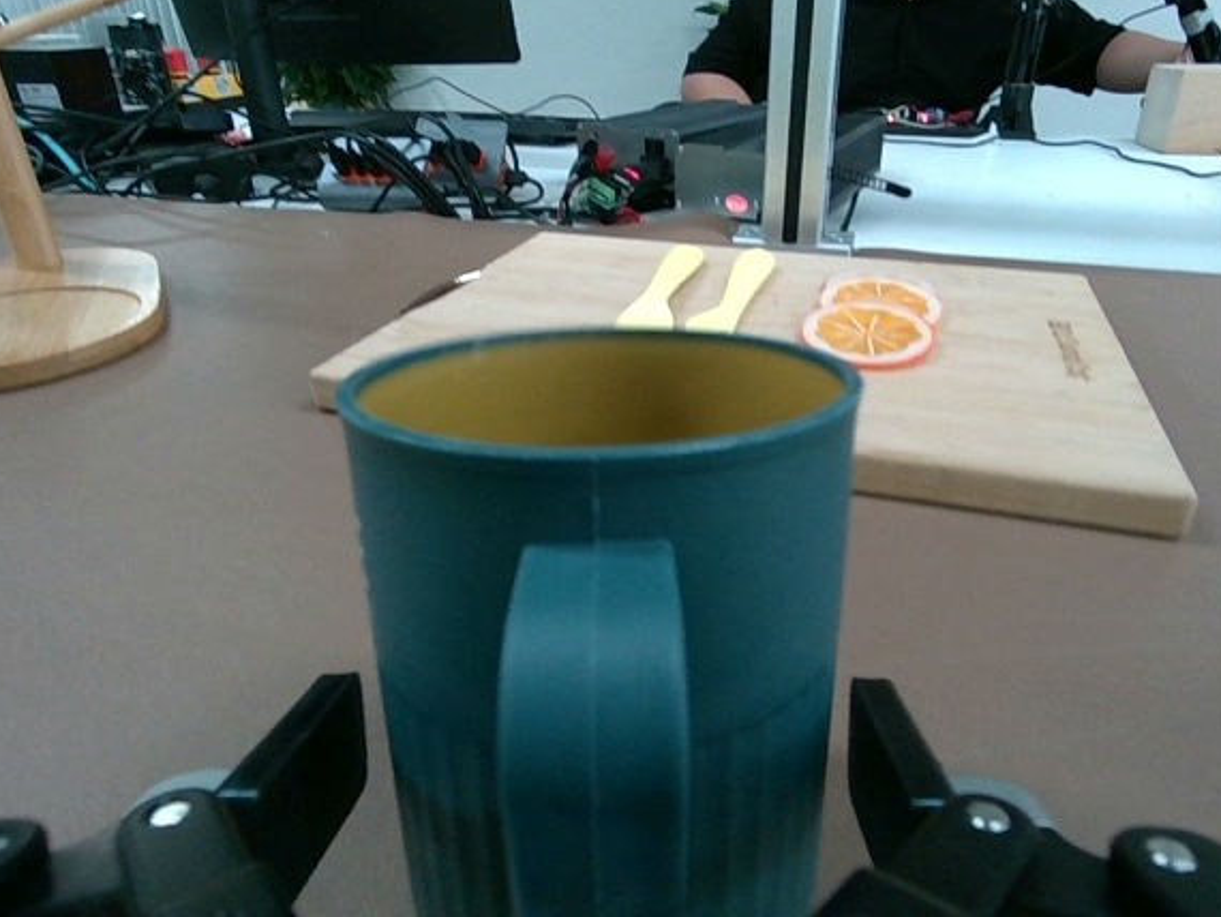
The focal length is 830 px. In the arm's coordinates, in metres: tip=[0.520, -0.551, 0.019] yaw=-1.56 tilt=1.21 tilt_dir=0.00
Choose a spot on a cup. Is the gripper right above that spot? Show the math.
Cup: at (600, 596)
Where the gripper would land: (609, 808)
Error right in the picture: about 0.003 m
Error up in the picture: about -0.048 m, ignoring height (the point only appears above the landing spot because of the viewpoint)
Picture right, in the arm's axes = (cos(yaw), sin(yaw)) = (cos(-1.56), sin(-1.56)) = (0.011, -1.000)
Picture up, in the arm's axes = (-sin(yaw), cos(yaw)) = (1.000, 0.011)
Move = error right * picture right + error up * picture up = 0.003 * (0.011, -1.000) + (-0.048) * (1.000, 0.011) = (-0.048, -0.004) m
Target = tip + move = (0.520, -0.551) + (-0.048, -0.004) = (0.472, -0.555) m
Length of the move = sqrt((-0.048)^2 + (-0.004)^2) = 0.048 m
Lined up (within 0.02 m)? 0.048 >= 0.02, so no
